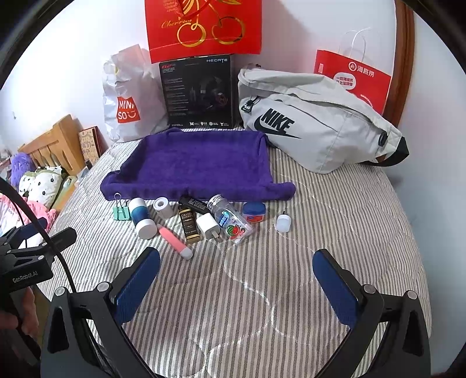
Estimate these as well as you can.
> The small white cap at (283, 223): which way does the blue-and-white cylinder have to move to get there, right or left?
right
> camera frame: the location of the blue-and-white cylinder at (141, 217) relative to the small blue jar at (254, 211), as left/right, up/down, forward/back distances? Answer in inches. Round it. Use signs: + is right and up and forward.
-7, +0, +0
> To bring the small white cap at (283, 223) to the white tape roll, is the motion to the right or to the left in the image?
left
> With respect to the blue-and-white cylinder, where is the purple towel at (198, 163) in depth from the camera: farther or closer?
farther
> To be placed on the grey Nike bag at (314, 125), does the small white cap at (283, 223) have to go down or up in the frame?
up
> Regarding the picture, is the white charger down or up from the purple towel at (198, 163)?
down
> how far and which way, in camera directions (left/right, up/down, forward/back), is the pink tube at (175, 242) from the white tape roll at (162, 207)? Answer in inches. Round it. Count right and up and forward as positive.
+1, -2, -1
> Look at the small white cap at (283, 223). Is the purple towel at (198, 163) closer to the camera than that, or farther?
farther
